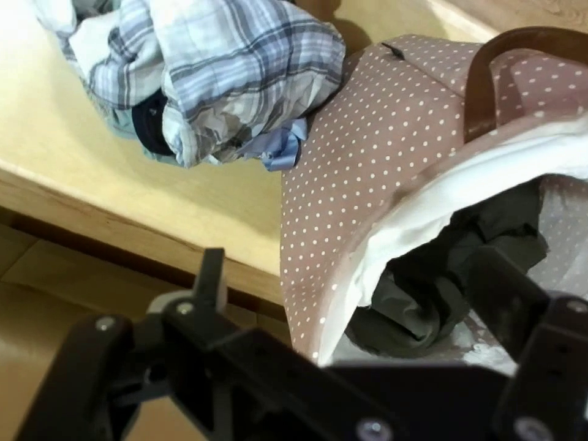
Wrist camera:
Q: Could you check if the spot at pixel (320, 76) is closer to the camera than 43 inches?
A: yes
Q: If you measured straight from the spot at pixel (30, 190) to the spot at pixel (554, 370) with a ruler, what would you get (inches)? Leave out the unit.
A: 50.6
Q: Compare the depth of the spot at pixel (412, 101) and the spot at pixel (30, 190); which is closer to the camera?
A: spot at pixel (412, 101)
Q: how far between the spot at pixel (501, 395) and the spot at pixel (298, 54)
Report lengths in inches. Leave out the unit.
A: 18.7
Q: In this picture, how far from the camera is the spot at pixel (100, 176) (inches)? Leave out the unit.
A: 26.7
